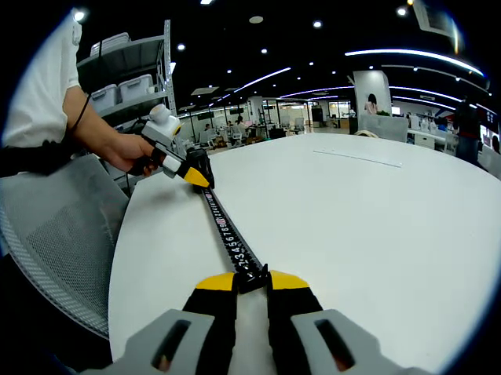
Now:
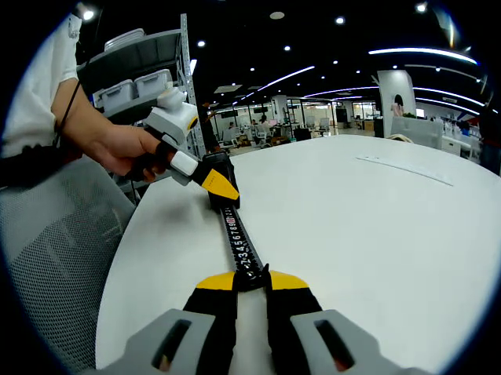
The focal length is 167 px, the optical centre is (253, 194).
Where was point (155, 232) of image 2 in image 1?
[152, 209]
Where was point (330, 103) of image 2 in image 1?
[306, 103]
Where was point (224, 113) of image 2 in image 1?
[201, 115]
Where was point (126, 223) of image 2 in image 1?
[123, 211]
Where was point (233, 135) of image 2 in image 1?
[209, 136]
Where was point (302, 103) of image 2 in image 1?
[278, 104]
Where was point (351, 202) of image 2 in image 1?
[295, 180]
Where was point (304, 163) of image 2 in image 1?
[267, 157]
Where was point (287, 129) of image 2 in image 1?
[262, 130]
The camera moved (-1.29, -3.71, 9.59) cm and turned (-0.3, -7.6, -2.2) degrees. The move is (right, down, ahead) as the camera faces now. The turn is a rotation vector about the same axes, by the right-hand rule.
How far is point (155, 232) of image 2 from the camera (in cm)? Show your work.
Match in image 1: (152, 209)
Lens distortion: too large to triangulate
Depth ≈ 22.1 cm
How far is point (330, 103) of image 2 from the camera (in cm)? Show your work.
Match in image 1: (306, 103)
Lens distortion: too large to triangulate
Depth ≈ 507.9 cm
